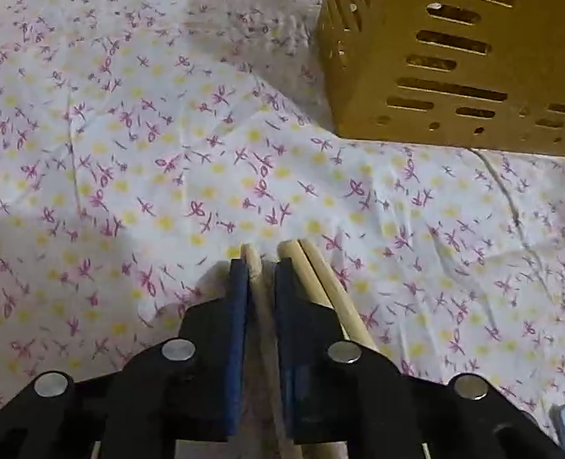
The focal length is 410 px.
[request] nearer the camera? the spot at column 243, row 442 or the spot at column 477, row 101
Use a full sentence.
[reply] Looking at the spot at column 243, row 442 and the spot at column 477, row 101, the camera sits closer to the spot at column 243, row 442.
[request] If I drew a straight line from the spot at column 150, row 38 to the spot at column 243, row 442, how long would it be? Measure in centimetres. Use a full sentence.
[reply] Taking depth into account, the spot at column 150, row 38 and the spot at column 243, row 442 are 16.1 cm apart.
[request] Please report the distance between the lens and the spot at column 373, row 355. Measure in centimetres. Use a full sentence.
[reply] Relative to the camera, the spot at column 373, row 355 sits at a depth of 8.0 cm.
